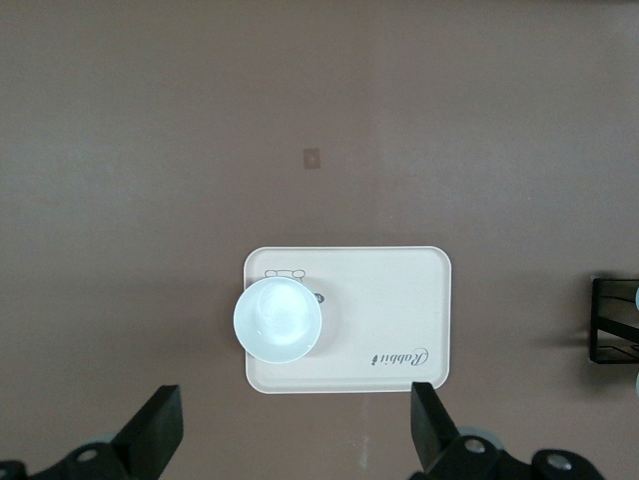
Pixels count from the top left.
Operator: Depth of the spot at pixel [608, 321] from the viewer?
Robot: 56.3 cm
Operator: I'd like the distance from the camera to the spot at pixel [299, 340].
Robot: 55.4 cm
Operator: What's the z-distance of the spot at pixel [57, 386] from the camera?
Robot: 57.8 cm
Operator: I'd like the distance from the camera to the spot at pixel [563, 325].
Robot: 59.1 cm
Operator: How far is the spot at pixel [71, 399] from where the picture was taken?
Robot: 58.0 cm
